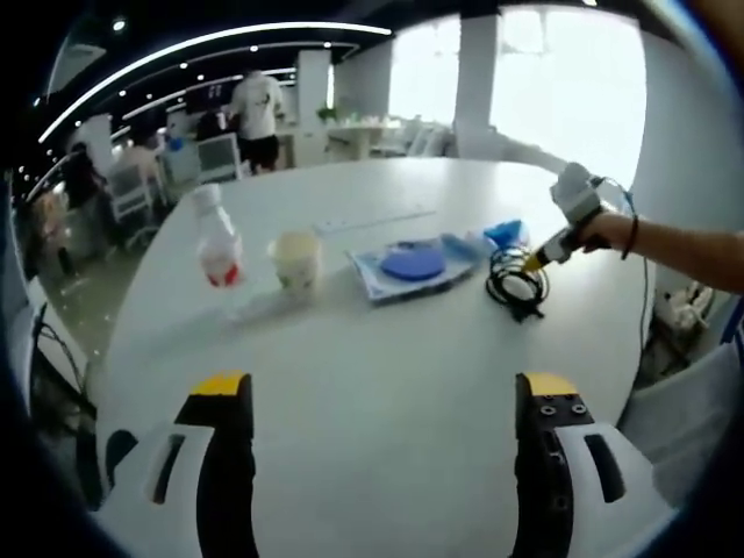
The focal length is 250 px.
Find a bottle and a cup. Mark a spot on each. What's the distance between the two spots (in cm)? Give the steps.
Bottle: pixel (221, 244), depth ~ 22.3 cm
Cup: pixel (295, 250), depth ~ 31.1 cm
Difference in the image plane ~ 5.9 cm
Depth difference = 31.1 - 22.3 = 8.8 cm
Straight-line distance = sqrt(difference in the image plane**2 + depth difference**2) = sqrt(5.9**2 + 8.8**2) = 10.6 cm
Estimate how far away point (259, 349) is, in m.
0.252
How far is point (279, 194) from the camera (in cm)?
65.0
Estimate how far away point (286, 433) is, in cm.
18.0
